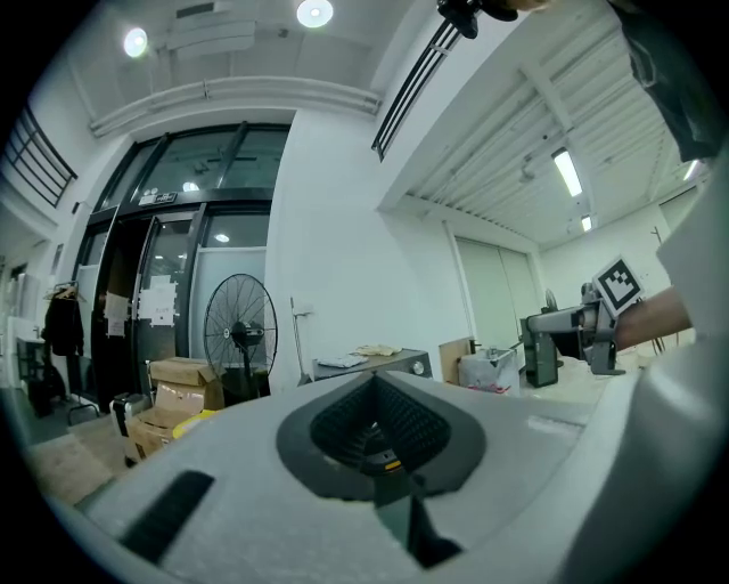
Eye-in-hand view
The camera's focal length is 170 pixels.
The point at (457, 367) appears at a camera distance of 70 in.
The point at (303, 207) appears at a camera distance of 63 in.
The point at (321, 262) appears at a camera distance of 61 in.
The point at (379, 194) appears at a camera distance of 71 in.
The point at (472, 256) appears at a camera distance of 106 in.
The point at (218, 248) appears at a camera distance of 58 in.
